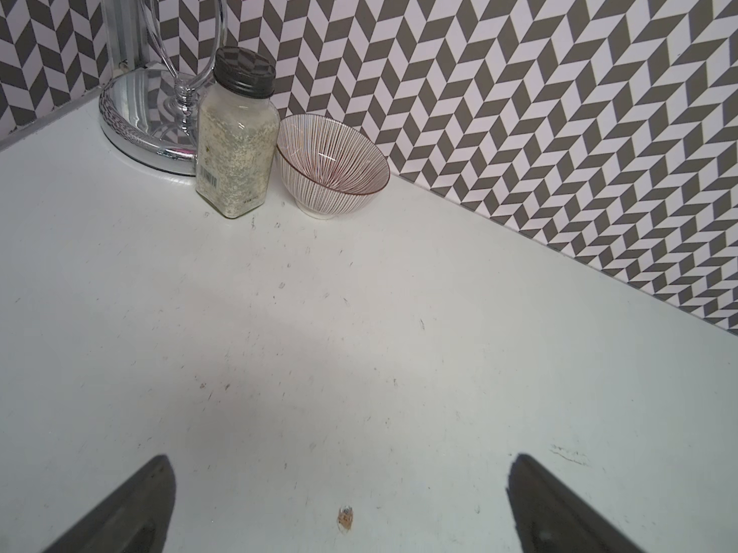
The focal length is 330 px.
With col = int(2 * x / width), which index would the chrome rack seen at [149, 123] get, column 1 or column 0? column 0
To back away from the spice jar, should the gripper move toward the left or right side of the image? right
